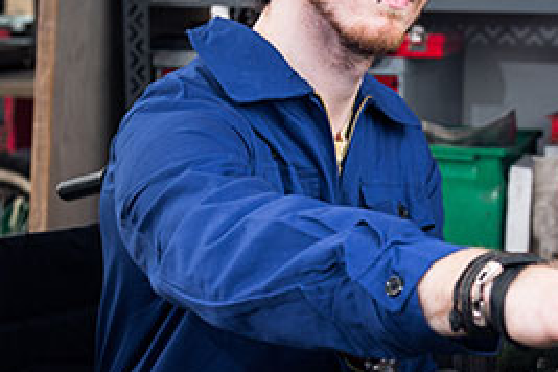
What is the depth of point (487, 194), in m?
3.104
